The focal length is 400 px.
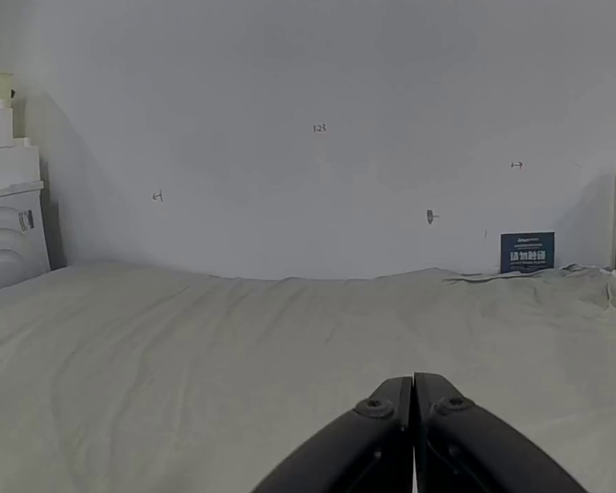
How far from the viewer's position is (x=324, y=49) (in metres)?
1.14

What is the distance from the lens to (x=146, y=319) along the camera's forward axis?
3.143 feet

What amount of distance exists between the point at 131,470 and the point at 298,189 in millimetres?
958

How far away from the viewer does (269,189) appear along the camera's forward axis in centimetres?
129.4

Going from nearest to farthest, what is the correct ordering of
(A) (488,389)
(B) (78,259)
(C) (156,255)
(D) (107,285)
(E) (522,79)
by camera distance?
1. (A) (488,389)
2. (E) (522,79)
3. (D) (107,285)
4. (C) (156,255)
5. (B) (78,259)

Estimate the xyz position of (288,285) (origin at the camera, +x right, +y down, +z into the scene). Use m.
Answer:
(-0.059, 0.113, 1.174)

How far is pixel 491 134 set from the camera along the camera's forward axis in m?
1.05

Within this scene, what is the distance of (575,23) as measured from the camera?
0.88 meters

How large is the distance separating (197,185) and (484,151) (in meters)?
0.97

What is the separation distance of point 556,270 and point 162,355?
106.6cm

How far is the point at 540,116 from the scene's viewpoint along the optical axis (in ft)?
3.23

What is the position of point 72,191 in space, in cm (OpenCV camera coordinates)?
(-106.3, -20.9, 158.9)

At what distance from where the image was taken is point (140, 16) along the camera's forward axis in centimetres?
131.6

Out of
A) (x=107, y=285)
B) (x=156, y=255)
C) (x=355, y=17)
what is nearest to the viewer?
(x=355, y=17)

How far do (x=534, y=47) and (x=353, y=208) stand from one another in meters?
0.76

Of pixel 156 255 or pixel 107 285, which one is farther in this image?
pixel 156 255

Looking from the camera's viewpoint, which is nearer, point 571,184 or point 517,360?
point 517,360

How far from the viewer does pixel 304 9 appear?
3.706ft

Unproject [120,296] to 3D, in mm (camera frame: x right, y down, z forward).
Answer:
(-574, 154, 1135)

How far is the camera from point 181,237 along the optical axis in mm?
1440

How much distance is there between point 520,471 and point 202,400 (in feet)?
2.08

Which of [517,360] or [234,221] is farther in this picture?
[234,221]

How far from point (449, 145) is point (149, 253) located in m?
1.17
